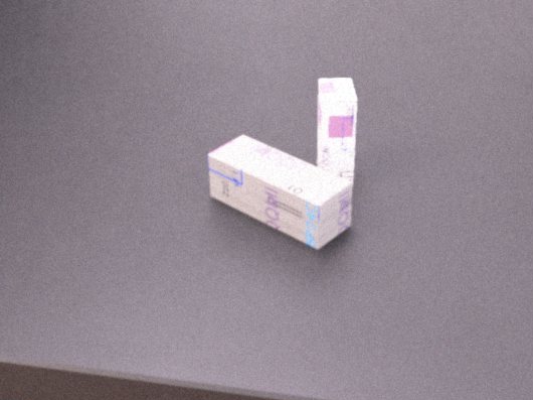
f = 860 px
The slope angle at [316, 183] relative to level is 0°.
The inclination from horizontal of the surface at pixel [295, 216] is 90°.
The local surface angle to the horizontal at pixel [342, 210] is 90°.
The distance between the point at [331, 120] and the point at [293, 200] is 6.1 cm.
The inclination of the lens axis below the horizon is 34°.
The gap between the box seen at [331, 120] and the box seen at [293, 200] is 2.1 cm.
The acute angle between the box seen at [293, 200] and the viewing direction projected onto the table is 48°.
